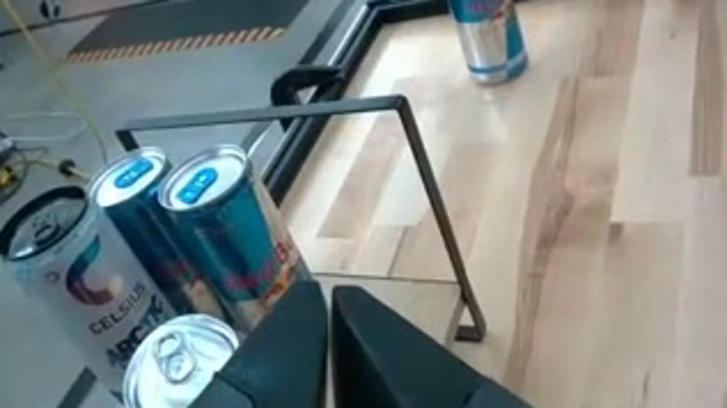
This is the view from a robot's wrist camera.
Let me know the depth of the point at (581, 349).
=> Around 45.1 cm.
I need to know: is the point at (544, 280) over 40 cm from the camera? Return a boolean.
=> True
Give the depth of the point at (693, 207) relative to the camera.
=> Around 50.4 cm.
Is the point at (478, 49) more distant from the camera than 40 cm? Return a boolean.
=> True
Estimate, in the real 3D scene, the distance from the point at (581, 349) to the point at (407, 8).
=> Around 49.0 cm.
